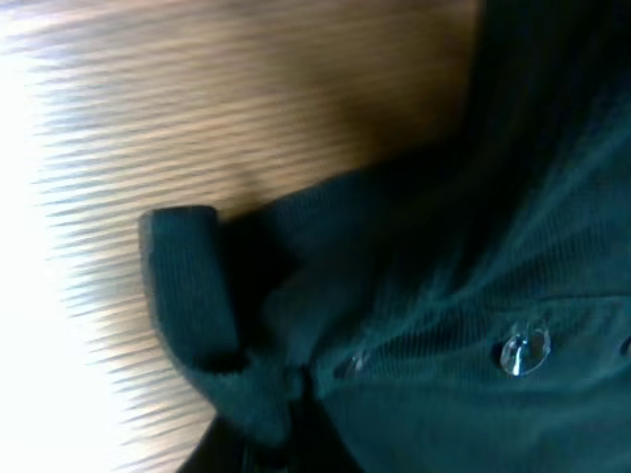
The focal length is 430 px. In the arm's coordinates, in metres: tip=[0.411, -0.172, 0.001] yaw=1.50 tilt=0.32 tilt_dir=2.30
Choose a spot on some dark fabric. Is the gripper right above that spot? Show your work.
Dark fabric: at (487, 197)
Spot straight below the gripper: (264, 367)
Gap right in the picture ≈ 0.055 m
Gap up in the picture ≈ 0.041 m
Picture right, in the arm's axes = (cos(yaw), sin(yaw)) = (cos(1.50), sin(1.50)) = (0.071, 0.997)
Picture up, in the arm's axes = (-sin(yaw), cos(yaw)) = (-0.997, 0.071)
Move = gap right * picture right + gap up * picture up = 0.055 * (0.071, 0.997) + 0.041 * (-0.997, 0.071) = (-0.037, 0.058) m
Goal = tip + move = (0.411, -0.172) + (-0.037, 0.058) = (0.374, -0.114) m
Length of the move = sqrt((-0.037)^2 + 0.058^2) = 0.069 m
Lined up (within 0.02 m)? 0.069 >= 0.02, so no
